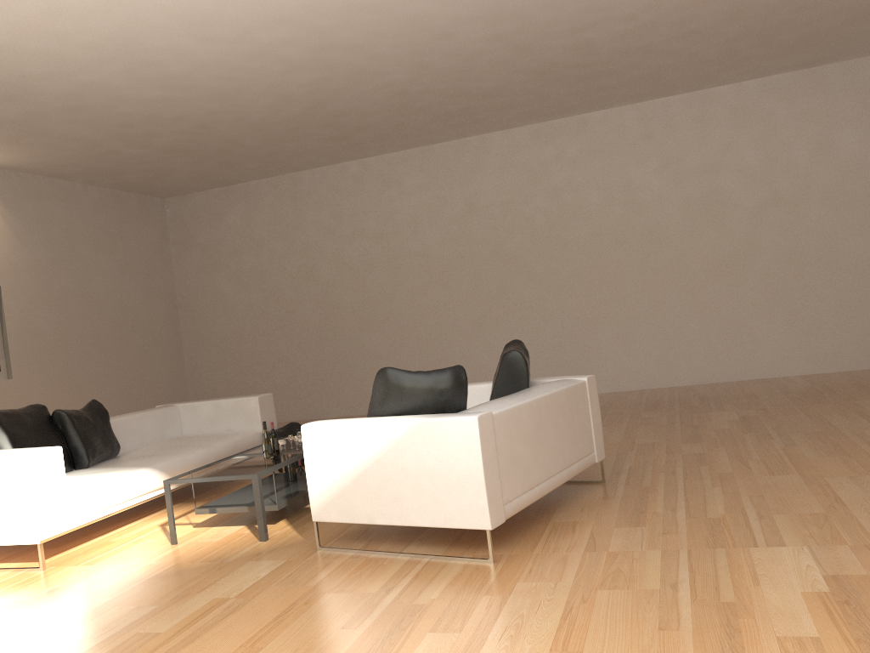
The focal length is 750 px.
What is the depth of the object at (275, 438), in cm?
547.0
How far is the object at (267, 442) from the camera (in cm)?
536.1
